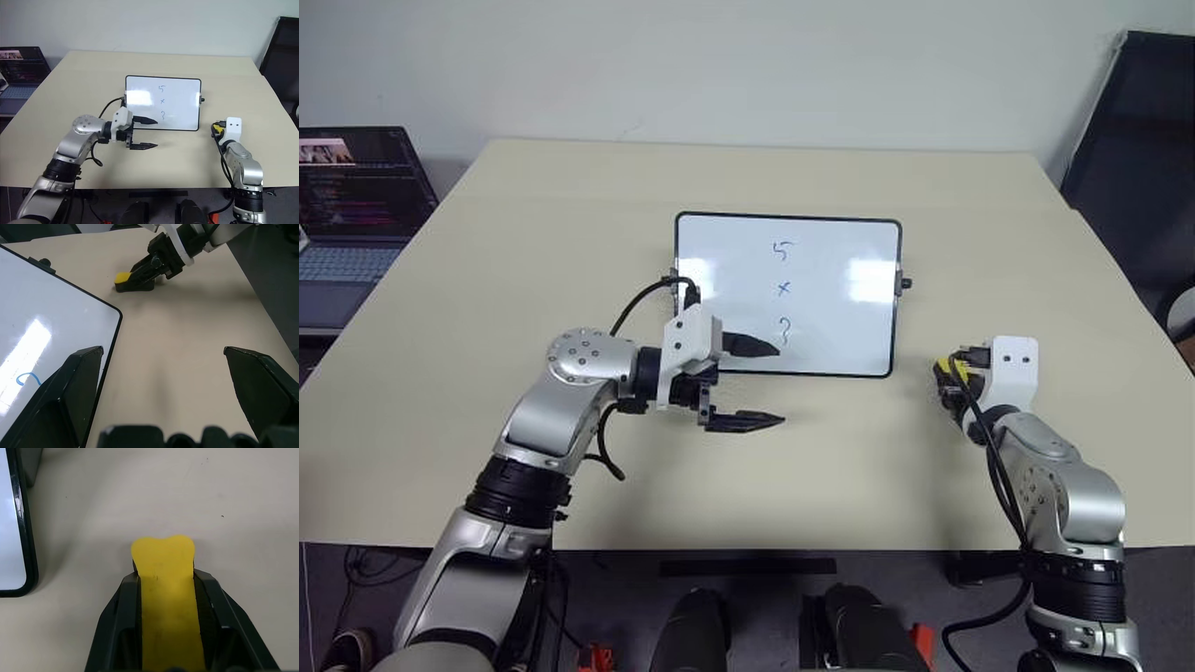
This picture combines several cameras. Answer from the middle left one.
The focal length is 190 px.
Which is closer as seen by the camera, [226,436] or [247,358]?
[226,436]

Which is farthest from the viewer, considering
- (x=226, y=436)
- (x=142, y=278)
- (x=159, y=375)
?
(x=142, y=278)

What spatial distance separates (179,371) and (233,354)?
0.452 feet

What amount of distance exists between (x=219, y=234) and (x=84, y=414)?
0.278 m

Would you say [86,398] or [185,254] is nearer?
[86,398]

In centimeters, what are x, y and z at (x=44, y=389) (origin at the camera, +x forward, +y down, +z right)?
(6.1, 1.8, -3.5)

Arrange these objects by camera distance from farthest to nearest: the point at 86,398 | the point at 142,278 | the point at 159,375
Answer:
1. the point at 142,278
2. the point at 159,375
3. the point at 86,398

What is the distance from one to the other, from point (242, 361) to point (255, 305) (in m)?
0.258

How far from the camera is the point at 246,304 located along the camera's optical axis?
0.303 m

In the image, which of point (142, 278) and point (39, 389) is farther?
point (142, 278)

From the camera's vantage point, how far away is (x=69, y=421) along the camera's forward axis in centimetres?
6.2

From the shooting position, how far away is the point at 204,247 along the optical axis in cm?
27.5

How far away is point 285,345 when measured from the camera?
0.247 meters

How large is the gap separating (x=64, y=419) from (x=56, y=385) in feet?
0.038

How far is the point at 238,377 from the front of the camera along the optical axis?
0.291ft

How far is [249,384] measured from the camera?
0.079m

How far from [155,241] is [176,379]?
0.209 m

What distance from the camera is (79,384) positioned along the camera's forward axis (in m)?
0.070

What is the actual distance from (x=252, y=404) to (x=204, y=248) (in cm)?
26.1

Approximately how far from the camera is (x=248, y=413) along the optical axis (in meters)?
0.080

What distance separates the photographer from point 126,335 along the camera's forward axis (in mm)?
276

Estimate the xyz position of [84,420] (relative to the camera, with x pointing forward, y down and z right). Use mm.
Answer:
(74, 34, -26)

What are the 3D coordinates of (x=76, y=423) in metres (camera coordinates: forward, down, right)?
(0.066, 0.032, -0.026)
